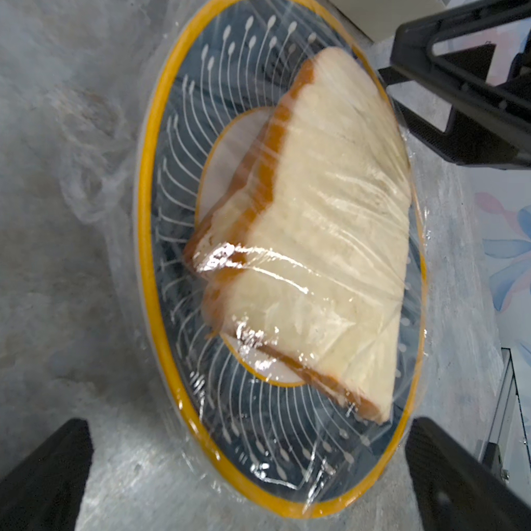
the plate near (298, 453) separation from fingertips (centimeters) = 5.5
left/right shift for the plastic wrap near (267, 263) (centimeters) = 0.5 to the right
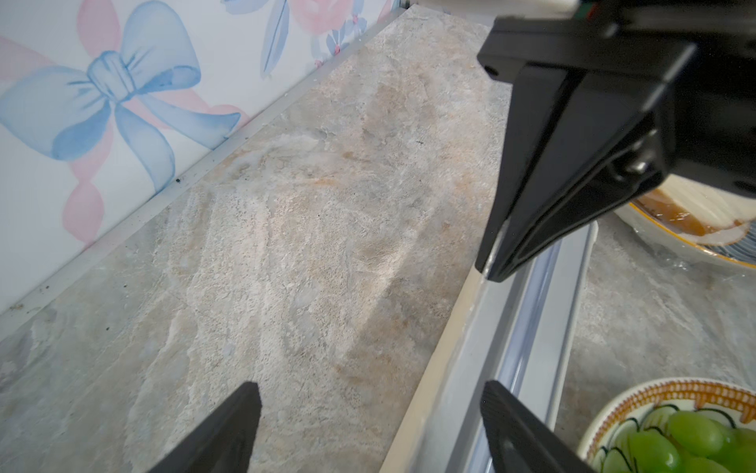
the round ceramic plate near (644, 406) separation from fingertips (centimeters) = 16.5
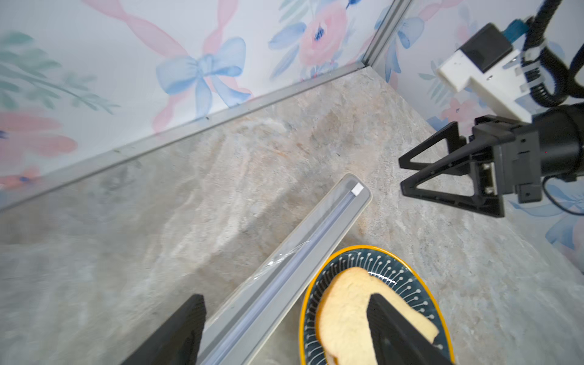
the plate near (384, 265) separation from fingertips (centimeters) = 25.7
